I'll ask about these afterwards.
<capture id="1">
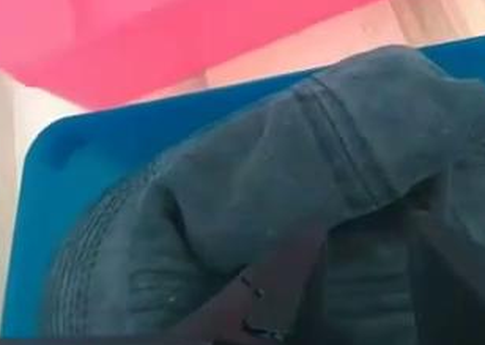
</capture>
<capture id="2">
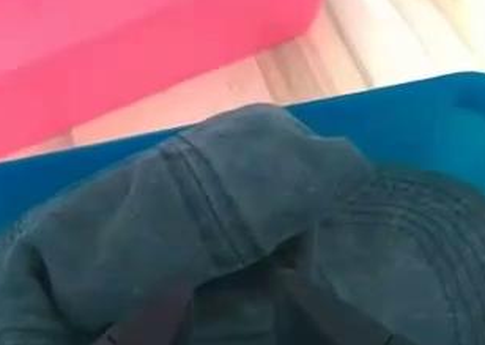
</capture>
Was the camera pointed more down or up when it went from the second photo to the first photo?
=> down
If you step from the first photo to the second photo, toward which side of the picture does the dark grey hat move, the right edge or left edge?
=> left edge
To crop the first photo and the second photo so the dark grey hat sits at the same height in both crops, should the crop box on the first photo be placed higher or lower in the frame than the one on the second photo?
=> higher
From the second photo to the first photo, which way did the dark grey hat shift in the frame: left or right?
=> right
